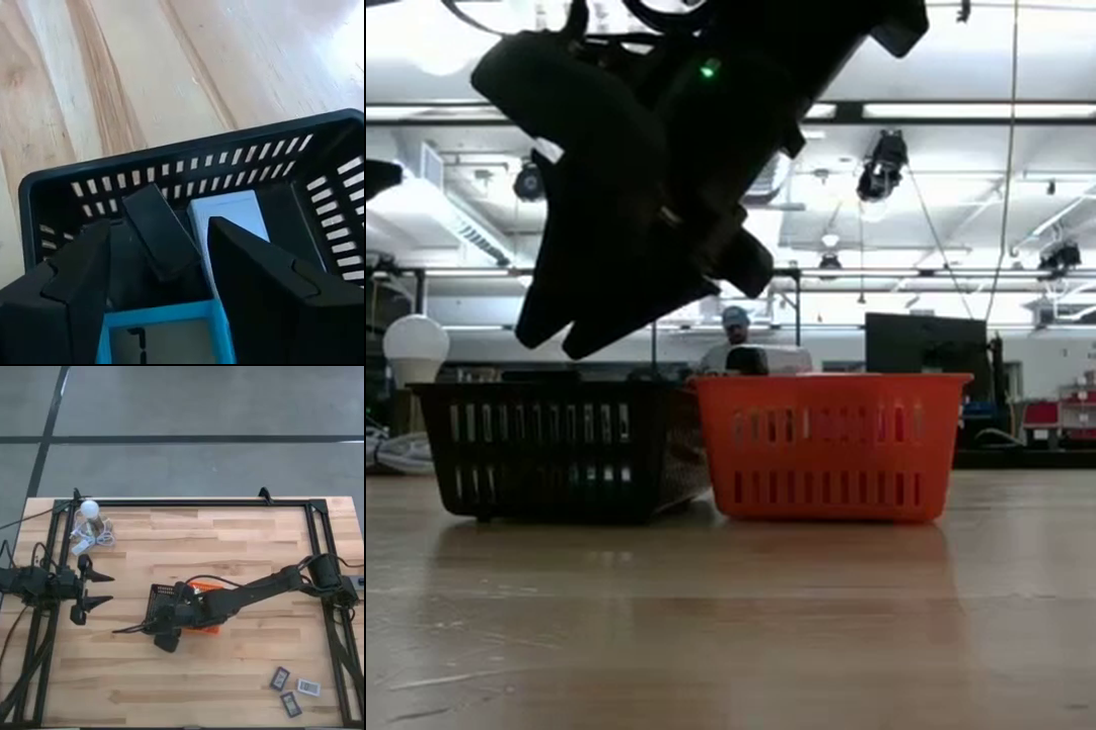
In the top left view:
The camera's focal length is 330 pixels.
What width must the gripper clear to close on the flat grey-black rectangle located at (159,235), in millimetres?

16 millimetres

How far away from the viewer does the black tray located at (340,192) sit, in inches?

6.3 inches

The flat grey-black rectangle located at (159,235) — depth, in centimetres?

12.2 centimetres

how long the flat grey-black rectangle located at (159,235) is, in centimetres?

3.4 centimetres

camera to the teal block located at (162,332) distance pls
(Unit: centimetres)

14.8 centimetres

